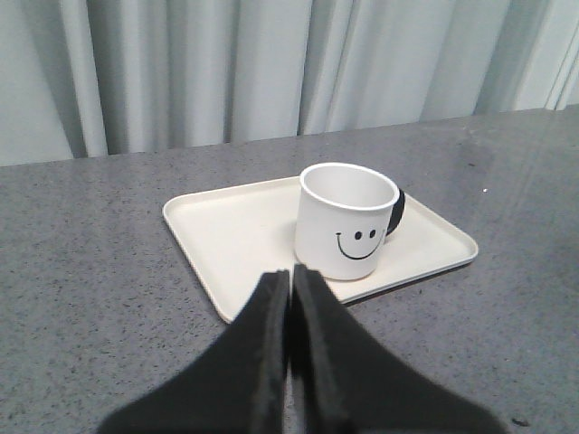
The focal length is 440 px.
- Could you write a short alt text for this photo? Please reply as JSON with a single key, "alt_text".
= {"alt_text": "A white mug with a smiley face sits on a cream tray on a speckled grey countertop."}
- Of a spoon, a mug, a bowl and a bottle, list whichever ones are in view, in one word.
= Mug
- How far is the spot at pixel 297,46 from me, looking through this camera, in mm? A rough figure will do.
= 673
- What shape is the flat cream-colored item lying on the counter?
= It is a rectangle with rounded corners.
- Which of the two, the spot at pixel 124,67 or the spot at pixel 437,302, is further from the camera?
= spot at pixel 124,67
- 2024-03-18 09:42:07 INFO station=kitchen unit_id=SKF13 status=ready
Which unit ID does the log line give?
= The log line gives the unit ID as SKF13.
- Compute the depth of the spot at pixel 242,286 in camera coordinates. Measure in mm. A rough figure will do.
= 400
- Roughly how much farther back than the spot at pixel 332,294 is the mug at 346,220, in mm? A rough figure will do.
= 277
